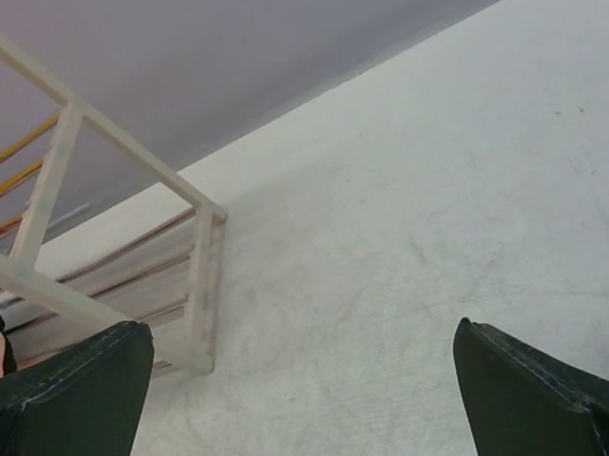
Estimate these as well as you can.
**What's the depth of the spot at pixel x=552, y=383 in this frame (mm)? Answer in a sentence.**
From the lens, the spot at pixel x=552, y=383 is about 93 millimeters away.

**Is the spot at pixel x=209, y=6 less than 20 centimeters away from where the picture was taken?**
No.

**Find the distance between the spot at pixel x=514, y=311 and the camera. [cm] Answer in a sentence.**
The distance between the lens and the spot at pixel x=514, y=311 is 34.5 centimeters.

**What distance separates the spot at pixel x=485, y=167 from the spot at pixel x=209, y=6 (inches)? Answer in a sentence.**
The distance from the spot at pixel x=485, y=167 to the spot at pixel x=209, y=6 is 13.0 inches.

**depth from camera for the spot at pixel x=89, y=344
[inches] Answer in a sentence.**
The distance between the lens and the spot at pixel x=89, y=344 is 4.7 inches.

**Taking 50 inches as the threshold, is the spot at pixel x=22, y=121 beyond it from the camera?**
No.

